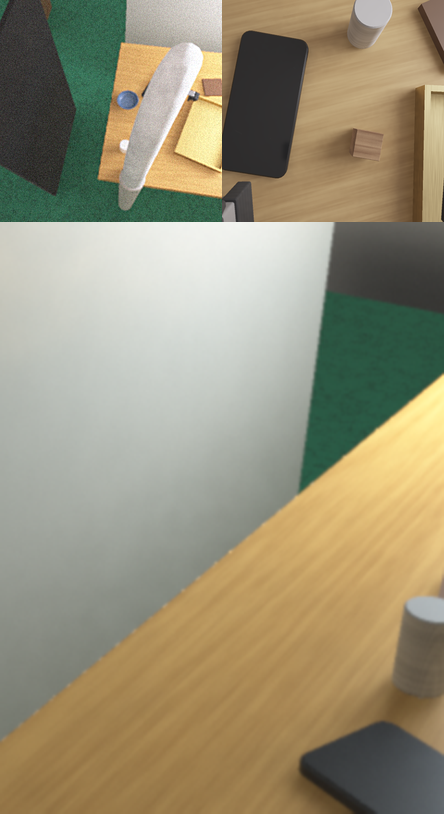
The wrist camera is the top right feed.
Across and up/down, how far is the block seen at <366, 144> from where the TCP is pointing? right 25 mm, up 7 mm
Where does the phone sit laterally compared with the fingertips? left 76 mm
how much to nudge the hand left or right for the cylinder right 23 mm
